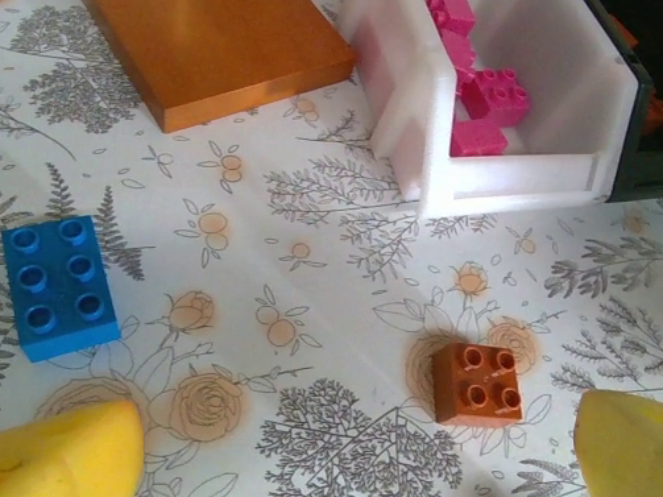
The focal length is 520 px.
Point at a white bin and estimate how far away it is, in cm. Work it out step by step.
Pixel: (535, 29)
Endpoints: (359, 71), (616, 49)
Size in the image = sqrt((616 - 359)^2 + (71 - 49)^2) = 258 px
True size ≈ 14.2 cm
Depth = focal length * true size / size in the image = 520 * 14.2 / 258 = 28.6 cm
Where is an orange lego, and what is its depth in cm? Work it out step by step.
Pixel: (477, 390)
Endpoints: (434, 385), (517, 385)
Size in the image = 517 - 434 = 83 px
True size ≈ 3.6 cm
Depth = focal length * true size / size in the image = 520 * 3.6 / 83 = 22.6 cm
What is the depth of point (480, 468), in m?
0.220
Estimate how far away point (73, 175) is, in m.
0.232
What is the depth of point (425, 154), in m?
0.237
